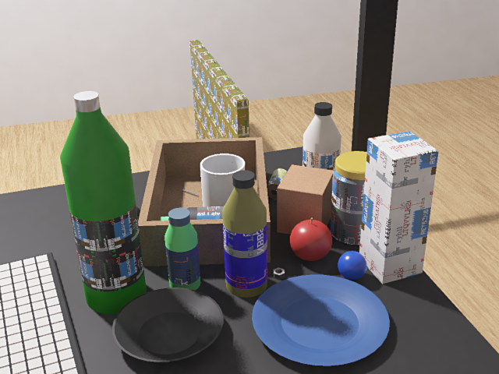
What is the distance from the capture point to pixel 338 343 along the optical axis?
2.815ft

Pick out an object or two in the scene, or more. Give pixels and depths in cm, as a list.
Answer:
- bottle (245, 238): 90.0 cm
- box (304, 197): 104.6 cm

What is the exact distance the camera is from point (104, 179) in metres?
0.822

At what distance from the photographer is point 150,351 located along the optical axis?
853 mm

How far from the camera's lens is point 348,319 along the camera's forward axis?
2.945ft

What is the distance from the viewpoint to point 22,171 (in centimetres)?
311.3

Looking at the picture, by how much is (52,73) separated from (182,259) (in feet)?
9.286

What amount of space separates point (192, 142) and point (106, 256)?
1.346ft

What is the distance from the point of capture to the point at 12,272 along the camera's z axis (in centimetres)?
98.7

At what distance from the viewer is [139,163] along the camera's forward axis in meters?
3.159

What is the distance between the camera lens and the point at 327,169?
1.120 metres

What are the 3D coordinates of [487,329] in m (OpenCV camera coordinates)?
(0.762, 0.455, 2.096)

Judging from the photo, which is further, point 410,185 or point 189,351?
point 410,185

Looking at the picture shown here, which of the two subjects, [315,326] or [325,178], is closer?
[315,326]

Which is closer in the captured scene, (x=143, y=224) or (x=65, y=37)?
(x=143, y=224)

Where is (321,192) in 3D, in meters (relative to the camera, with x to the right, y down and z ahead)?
(0.114, 0.009, 1.038)

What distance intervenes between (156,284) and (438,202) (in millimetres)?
2038

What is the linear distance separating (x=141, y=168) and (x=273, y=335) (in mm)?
2328
